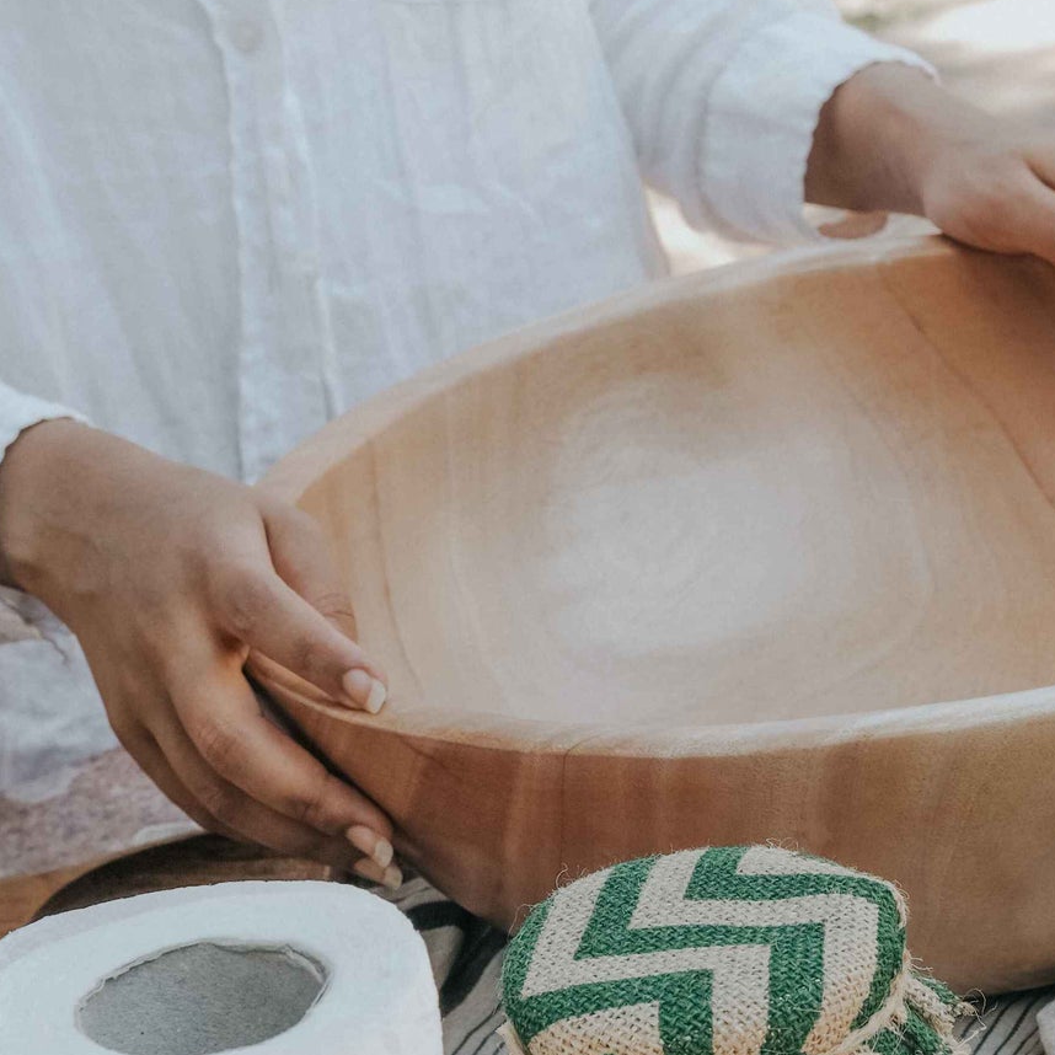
Q1. what is distance of the green chevron burlap cover seen at (726,1003) to the camera
[A] 160.4 cm [B] 85.7 cm [C] 300.4 cm [D] 562.5 cm
A1. B

Q2. How far is the large wooden bowl seen at (962,578) from me, looking through this camera?
[A] 137.3 cm [B] 82.2 cm
A2. A

Q3. How much distance lies between the green chevron burlap cover seen at (726,1003) and the large wooden bowl seen at (962,578), point to point?
[A] 53.4 cm [B] 25.9 cm
A3. A

